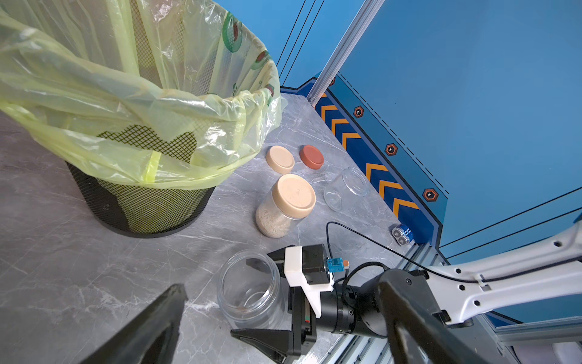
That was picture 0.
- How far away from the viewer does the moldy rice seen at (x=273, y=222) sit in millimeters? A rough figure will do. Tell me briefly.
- About 381 mm.
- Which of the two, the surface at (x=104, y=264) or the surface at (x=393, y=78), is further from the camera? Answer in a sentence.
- The surface at (x=393, y=78) is farther.
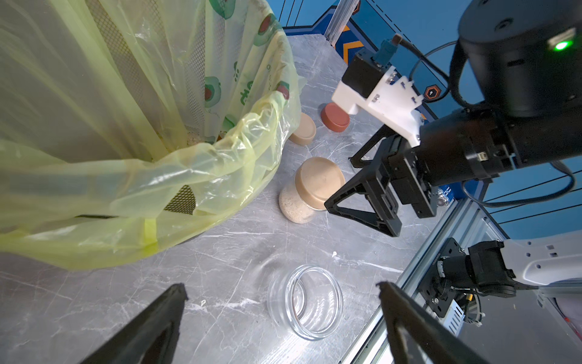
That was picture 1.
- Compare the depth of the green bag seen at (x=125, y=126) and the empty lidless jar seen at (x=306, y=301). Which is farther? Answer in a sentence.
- It's the empty lidless jar.
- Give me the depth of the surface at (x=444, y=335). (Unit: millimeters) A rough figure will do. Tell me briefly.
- 63 mm.
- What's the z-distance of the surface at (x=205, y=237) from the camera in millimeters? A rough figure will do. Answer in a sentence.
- It's roughly 337 mm from the lens.
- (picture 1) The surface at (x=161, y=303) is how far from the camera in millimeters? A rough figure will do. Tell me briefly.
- Roughly 76 mm from the viewpoint.
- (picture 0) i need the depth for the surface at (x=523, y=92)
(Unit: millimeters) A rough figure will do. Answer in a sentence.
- Its depth is about 519 mm.
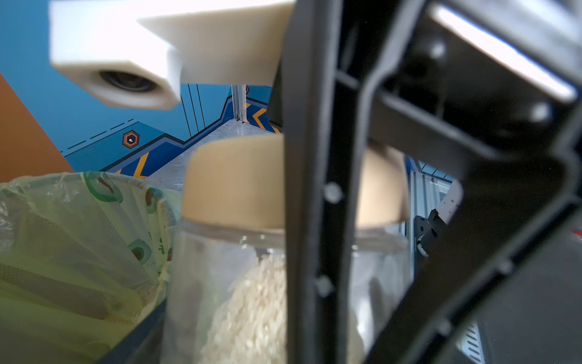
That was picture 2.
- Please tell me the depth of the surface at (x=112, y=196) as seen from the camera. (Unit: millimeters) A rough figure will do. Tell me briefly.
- Estimated at 235 mm.
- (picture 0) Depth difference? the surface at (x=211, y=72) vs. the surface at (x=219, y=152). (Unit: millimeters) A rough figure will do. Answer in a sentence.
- My estimate is 131 mm.
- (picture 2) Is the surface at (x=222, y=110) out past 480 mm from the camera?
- yes
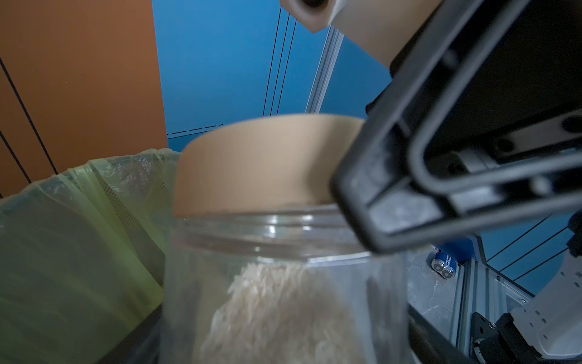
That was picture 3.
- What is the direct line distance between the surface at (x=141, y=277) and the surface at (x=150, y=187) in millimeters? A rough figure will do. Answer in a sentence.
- The distance is about 117 mm.
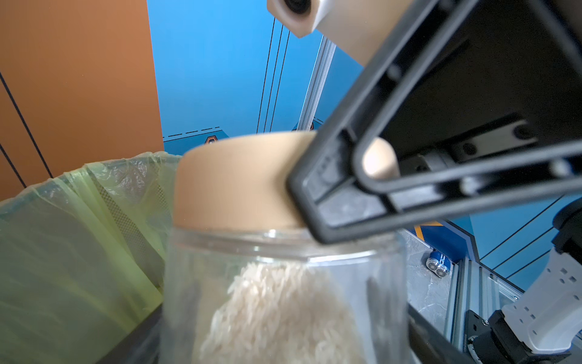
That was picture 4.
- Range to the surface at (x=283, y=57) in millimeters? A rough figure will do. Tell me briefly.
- About 661 mm.
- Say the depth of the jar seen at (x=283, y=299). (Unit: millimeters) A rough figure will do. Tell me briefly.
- Depth: 58 mm.
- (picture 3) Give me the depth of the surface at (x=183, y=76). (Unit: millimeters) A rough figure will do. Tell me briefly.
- 464 mm, roughly.
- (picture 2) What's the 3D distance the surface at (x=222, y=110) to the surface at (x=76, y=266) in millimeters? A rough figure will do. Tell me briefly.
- roughly 693 mm
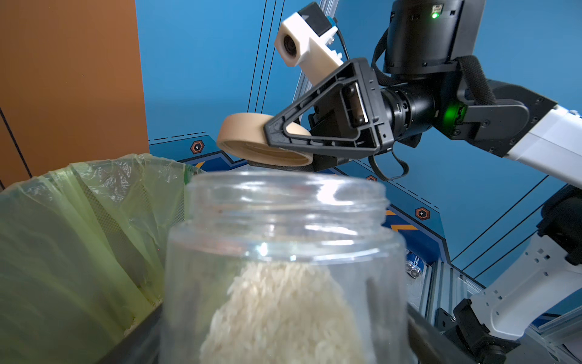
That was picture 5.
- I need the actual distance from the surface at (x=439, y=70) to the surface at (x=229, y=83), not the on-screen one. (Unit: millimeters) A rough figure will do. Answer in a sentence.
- They're about 549 mm apart.
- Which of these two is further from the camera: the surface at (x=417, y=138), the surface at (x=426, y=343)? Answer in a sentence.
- The surface at (x=417, y=138) is farther.
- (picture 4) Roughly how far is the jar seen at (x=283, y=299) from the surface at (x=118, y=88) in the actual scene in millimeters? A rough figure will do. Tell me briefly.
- Best guess: 501 mm.
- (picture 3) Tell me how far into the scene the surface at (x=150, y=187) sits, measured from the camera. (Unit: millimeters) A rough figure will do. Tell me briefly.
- Close to 252 mm.
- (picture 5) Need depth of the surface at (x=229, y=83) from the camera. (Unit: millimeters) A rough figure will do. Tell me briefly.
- Roughly 605 mm from the viewpoint.
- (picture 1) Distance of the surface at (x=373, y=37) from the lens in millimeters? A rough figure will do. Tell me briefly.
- Looks like 713 mm.
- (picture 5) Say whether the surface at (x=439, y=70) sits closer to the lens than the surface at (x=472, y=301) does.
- yes
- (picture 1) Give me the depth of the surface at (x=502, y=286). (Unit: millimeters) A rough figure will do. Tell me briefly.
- Looks like 371 mm.
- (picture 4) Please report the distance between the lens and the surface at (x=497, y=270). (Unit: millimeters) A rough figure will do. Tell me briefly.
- 634 mm.
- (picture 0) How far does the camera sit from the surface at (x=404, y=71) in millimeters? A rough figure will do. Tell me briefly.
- Roughly 704 mm from the viewpoint.
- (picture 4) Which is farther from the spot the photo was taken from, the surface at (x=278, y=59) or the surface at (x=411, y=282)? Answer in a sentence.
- The surface at (x=278, y=59), it's more distant.
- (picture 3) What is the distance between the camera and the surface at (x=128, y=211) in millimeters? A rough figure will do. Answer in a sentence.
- The surface at (x=128, y=211) sits about 242 mm away.
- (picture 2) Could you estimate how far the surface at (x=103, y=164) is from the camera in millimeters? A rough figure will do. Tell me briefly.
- 498 mm or so.
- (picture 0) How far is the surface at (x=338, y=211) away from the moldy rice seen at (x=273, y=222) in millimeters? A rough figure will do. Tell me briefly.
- About 264 mm.
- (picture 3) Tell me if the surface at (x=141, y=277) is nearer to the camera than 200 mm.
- no
